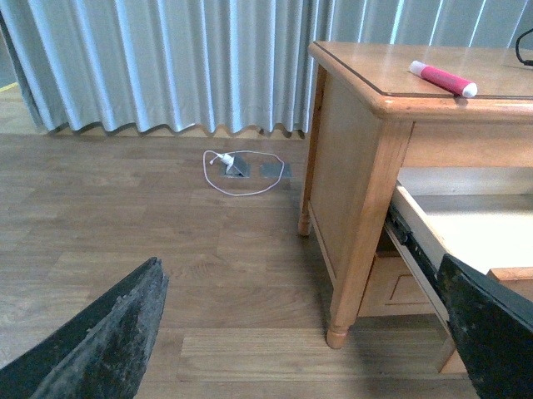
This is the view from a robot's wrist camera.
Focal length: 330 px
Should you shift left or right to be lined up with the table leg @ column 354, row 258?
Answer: Hmm, right.
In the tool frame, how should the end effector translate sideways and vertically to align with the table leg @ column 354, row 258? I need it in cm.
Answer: The in-plane displacement from the gripper axis to the table leg @ column 354, row 258 amounts to 12.7 centimeters to the right and 25.8 centimeters down.
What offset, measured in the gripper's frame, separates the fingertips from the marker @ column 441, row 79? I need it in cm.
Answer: 19.8 centimeters to the right, 0.3 centimeters up and 33.2 centimeters forward in the gripper frame.
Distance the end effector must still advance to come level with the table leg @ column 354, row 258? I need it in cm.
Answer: It's 32.1 centimeters.
